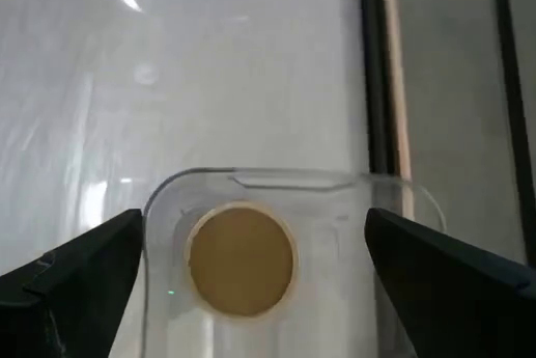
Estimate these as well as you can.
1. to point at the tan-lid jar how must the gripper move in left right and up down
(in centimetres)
Slide 0.4 cm to the left and 4.4 cm down.
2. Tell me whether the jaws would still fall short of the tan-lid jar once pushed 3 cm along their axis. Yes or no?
Yes.
